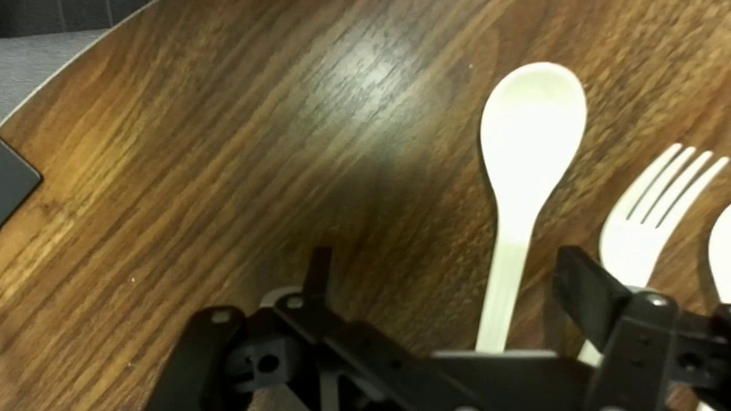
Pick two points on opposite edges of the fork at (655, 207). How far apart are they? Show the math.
Real size ≈ 2.4 cm
Opposite edges: (627, 188), (678, 223)
Size in the image = sqrt((678 - 627)^2 + (223 - 188)^2) = 62 px
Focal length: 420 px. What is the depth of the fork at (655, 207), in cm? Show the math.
Depth = focal length * real size / size in the image = 420 * 2.4 / 62 = 16.3 cm
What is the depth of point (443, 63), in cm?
15.7
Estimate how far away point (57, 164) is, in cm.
16.5
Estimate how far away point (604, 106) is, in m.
0.160
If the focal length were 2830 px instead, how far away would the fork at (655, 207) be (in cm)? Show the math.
Depth = focal length * real size / size in the image = 2830 * 2.4 / 62 = 109.5 cm
